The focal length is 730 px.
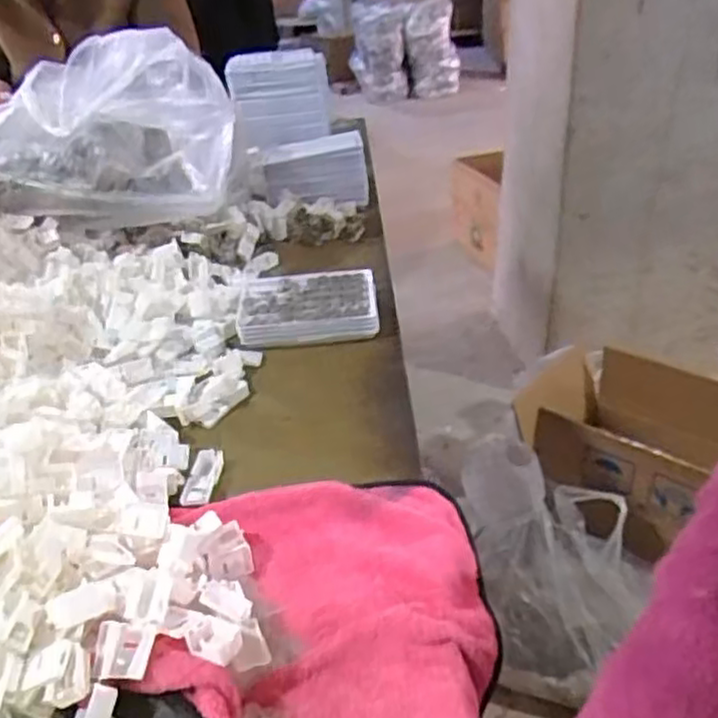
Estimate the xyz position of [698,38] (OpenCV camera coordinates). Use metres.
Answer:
(0.658, -0.621, 1.455)

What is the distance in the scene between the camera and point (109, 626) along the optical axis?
1.202 ft

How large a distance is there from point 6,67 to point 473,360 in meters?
1.31

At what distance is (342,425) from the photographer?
0.57 m

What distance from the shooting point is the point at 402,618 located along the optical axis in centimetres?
40.6

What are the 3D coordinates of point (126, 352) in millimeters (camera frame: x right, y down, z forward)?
(-208, -6, 649)

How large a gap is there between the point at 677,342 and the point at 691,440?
58.6 centimetres

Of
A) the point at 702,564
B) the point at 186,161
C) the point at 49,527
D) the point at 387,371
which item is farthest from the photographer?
the point at 186,161

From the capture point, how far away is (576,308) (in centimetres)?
166.5

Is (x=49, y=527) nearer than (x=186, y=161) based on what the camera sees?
Yes

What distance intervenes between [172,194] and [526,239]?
1439mm

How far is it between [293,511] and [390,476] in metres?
0.08

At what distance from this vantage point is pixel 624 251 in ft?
5.22

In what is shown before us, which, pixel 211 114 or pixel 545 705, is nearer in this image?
pixel 211 114

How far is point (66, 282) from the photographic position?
2.237 feet

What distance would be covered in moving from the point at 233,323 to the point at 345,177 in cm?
32.0

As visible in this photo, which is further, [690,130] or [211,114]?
[690,130]

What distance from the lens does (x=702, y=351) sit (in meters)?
1.85

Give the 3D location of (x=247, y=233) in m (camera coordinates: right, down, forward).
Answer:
(-0.131, -0.146, 0.858)

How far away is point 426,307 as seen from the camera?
2233mm

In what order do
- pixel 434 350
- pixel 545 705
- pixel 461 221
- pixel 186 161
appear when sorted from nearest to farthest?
pixel 186 161, pixel 545 705, pixel 434 350, pixel 461 221

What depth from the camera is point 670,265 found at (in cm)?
165.7

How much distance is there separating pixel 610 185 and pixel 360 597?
126.9cm
